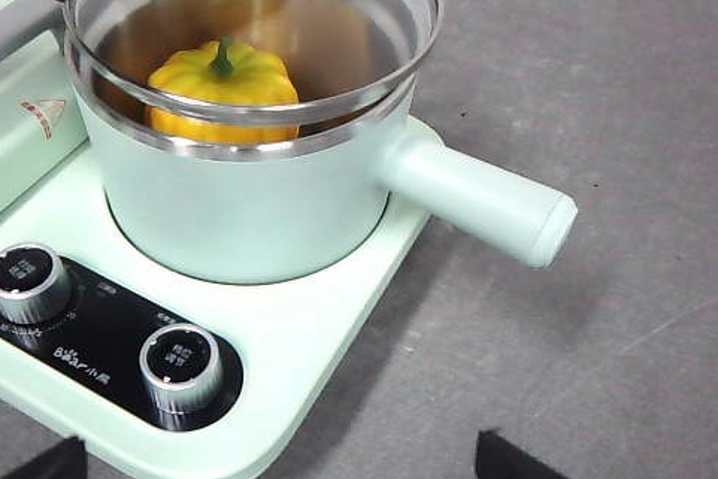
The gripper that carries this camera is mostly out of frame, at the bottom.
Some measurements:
How much should the claw move across and up or down to aim at the glossy yellow pumpkin? [mm]
Answer: The sideways and vertical offset from the gripper's axis to the glossy yellow pumpkin is 29mm left and 54mm up.
how far forward along the tool axis is the glossy yellow pumpkin relative to the finger tips
[mm]
Answer: Counting only the direction the gripper points, the glossy yellow pumpkin is ahead of the jaw tips by 253mm.
